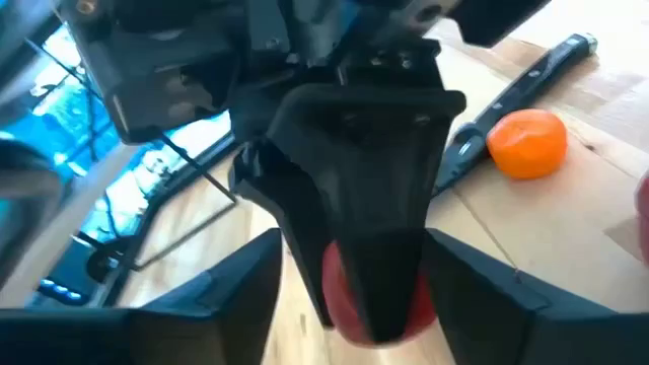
Which half of the photo, right or left, would you crop off to get rid of the small orange located at (528, 136)?
Right.
Does dragging the small orange located at (528, 136) rightward take it away from the middle of the image?
Yes.
